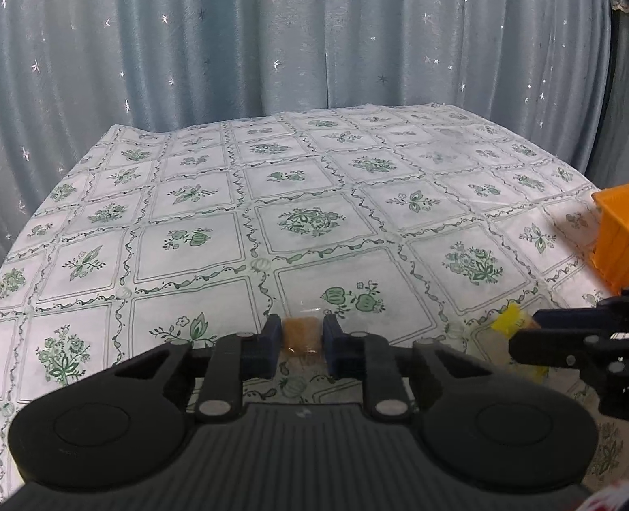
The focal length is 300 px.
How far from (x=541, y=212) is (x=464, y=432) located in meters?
0.323

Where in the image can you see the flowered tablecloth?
(311, 194)

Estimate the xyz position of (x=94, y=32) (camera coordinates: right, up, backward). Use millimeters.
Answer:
(-399, 406, -322)

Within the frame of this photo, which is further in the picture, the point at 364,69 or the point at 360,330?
the point at 364,69

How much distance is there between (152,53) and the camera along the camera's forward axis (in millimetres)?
411

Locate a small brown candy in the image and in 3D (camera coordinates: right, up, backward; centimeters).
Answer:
(301, 336), at (-0.6, -4.2, -15.3)

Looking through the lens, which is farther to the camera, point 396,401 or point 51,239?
point 51,239

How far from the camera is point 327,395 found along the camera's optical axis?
14.5cm

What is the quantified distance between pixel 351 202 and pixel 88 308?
23.8 centimetres

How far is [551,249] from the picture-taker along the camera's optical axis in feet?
0.730

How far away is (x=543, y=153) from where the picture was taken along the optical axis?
407 millimetres

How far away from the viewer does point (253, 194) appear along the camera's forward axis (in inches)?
11.26

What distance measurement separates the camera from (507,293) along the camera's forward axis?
19.0 cm

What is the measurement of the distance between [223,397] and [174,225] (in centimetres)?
21.7

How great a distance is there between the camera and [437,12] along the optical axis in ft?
1.555

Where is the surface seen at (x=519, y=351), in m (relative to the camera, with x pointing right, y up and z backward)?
(0.108, -0.051, -0.126)

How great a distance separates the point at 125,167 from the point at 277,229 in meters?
0.280

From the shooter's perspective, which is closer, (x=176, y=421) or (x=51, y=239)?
(x=176, y=421)

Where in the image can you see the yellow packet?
(508, 320)

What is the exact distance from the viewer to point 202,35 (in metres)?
0.442
